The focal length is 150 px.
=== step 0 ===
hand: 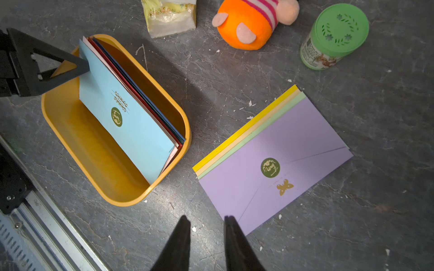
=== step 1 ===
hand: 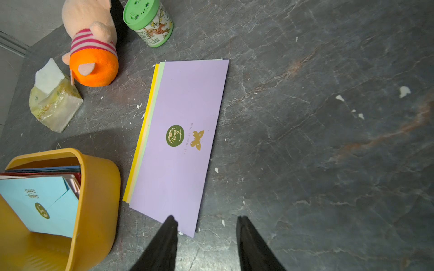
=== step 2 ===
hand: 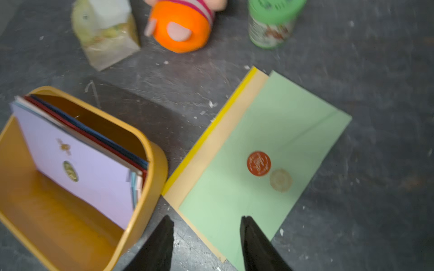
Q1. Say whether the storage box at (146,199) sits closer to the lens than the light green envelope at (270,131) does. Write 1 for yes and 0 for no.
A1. 1

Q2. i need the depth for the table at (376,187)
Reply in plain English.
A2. 17.3 cm.

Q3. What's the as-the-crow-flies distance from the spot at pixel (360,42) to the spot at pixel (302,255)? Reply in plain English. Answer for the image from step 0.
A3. That's roughly 30.1 cm.

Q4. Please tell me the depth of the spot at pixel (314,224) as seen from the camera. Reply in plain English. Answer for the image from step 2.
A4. I'd estimate 17.7 cm.

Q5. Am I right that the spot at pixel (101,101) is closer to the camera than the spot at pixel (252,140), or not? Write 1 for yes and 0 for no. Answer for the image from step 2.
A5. 0

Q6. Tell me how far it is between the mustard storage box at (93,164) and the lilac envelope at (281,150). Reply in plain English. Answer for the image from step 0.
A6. I'd say 30.4 cm.

